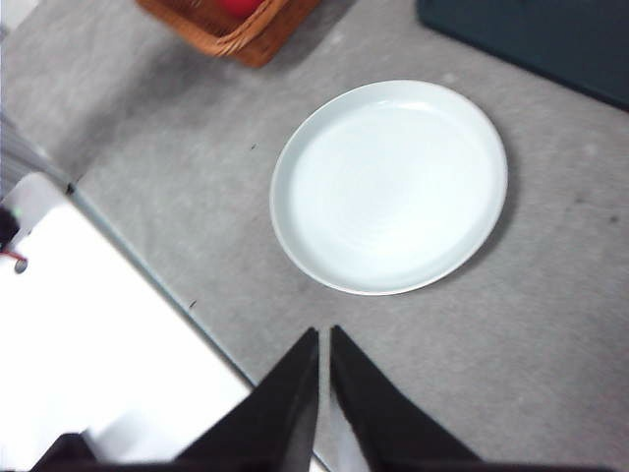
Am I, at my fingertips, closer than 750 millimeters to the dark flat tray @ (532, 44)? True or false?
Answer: True.
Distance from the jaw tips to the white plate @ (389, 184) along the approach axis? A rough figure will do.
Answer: 246 millimeters.
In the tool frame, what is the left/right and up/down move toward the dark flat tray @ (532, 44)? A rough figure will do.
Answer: Right: 168 millimeters, up: 85 millimeters.
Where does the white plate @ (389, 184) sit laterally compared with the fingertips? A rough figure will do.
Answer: Right: 54 millimeters.
